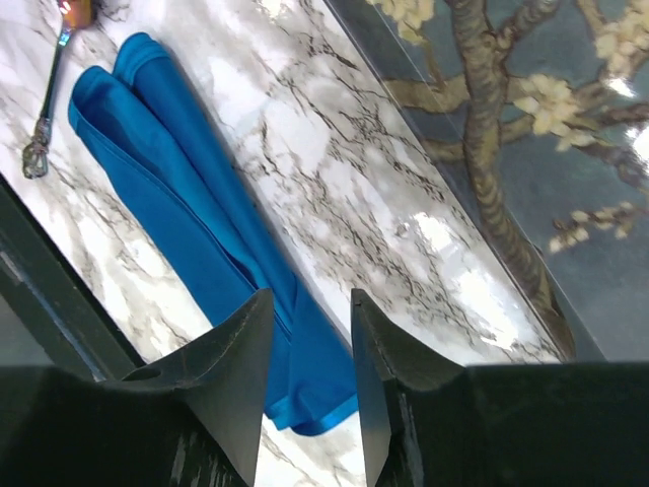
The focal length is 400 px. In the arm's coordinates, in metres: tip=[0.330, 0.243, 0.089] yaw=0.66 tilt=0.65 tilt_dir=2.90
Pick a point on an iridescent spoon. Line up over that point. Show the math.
Iridescent spoon: pixel (34, 151)
Going straight down, the gripper lands at: (376, 235)
Gap right in the picture ≈ -0.280 m
Gap up in the picture ≈ 0.030 m
Picture right, in the arm's axes = (cos(yaw), sin(yaw)) = (cos(0.66), sin(0.66)) = (0.790, 0.613)
Picture up, in the arm's axes = (-sin(yaw), cos(yaw)) = (-0.613, 0.790)
Move = gap right * picture right + gap up * picture up = -0.280 * (0.790, 0.613) + 0.030 * (-0.613, 0.790) = (-0.240, -0.148) m
New position = tip + move = (0.330, 0.243) + (-0.240, -0.148) = (0.090, 0.095) m
Distance to move = sqrt((-0.240)^2 + (-0.148)^2) = 0.282 m
Already lined up (within 0.02 m)? 0.282 >= 0.02, so no
